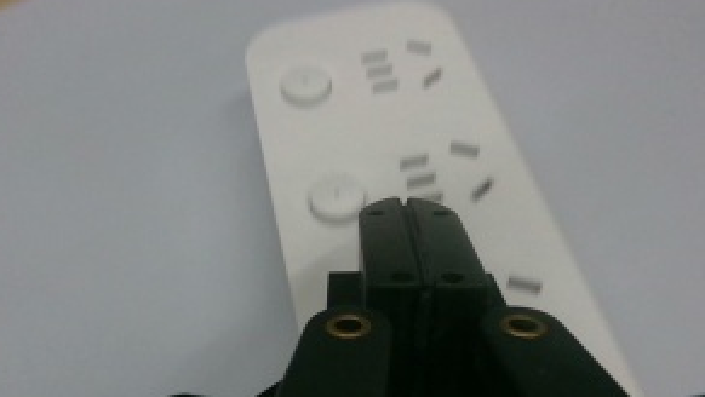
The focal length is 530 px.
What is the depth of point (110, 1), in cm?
23.3
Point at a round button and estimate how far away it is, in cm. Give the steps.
Pixel: (335, 197)
Edges: (316, 217), (354, 179)
Span in the image = √((354 − 316)² + (217 − 179)²) = 54 px
Real span ≈ 1.4 cm
Distance from the camera = focal length × real span / span in the image = 530 × 1.4 / 54 = 13.7 cm
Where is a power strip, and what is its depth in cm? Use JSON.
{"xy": [386, 98], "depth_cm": 15.5}
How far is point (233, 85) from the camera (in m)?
0.202
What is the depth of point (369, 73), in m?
0.161
